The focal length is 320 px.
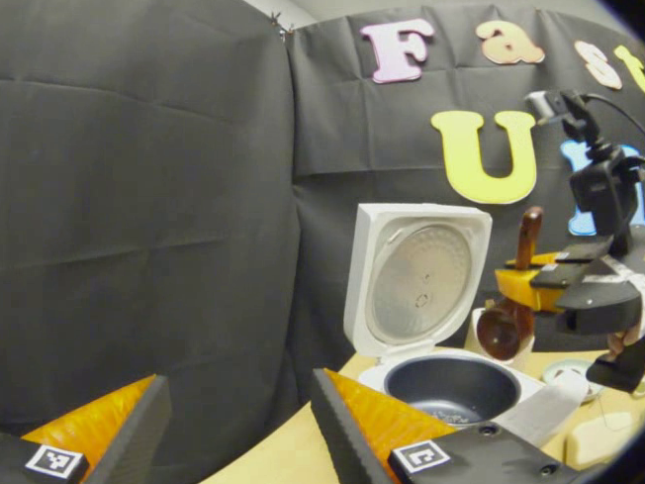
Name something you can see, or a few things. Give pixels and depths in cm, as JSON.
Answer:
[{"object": "rice cooker", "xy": [452, 387], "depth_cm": 49.6}]

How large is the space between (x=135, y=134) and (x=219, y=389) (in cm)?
87.4

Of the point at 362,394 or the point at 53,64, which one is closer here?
the point at 362,394

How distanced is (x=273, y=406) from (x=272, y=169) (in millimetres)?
1026

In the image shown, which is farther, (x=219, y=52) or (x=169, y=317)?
(x=219, y=52)

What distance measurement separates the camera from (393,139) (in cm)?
102.2

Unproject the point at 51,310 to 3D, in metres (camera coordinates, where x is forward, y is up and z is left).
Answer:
(0.439, -0.162, 0.520)

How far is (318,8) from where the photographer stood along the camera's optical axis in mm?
2539

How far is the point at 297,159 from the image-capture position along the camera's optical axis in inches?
46.87

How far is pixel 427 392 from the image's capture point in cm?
50.1

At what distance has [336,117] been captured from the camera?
112.0cm

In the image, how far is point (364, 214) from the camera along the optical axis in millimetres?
425

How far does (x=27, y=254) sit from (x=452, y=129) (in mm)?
1201

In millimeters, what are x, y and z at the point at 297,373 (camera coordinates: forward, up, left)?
(1200, -613, 75)

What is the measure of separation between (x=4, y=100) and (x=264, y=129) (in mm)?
831

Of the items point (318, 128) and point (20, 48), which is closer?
point (20, 48)

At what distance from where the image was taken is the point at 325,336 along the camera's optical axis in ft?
3.708

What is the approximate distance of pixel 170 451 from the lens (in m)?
0.679
